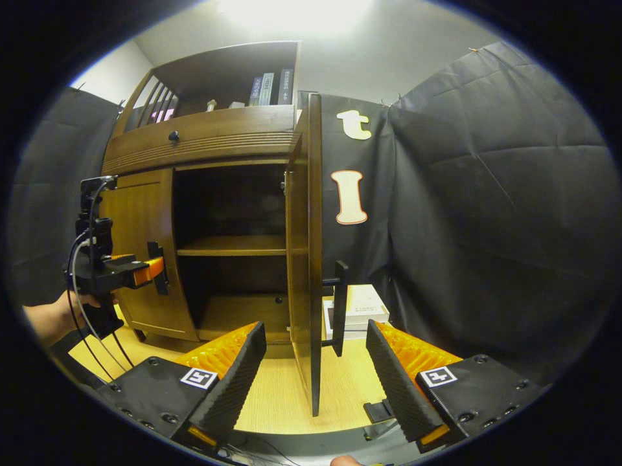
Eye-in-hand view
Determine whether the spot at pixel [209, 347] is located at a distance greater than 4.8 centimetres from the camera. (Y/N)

Y.

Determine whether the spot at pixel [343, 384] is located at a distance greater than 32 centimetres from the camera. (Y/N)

Y.

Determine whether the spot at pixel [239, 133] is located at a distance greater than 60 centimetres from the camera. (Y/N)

N.

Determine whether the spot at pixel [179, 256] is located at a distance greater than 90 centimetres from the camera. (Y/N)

N.

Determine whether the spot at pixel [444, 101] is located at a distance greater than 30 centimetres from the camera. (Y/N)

Y.

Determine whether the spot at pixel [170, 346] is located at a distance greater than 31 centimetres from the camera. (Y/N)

Y.

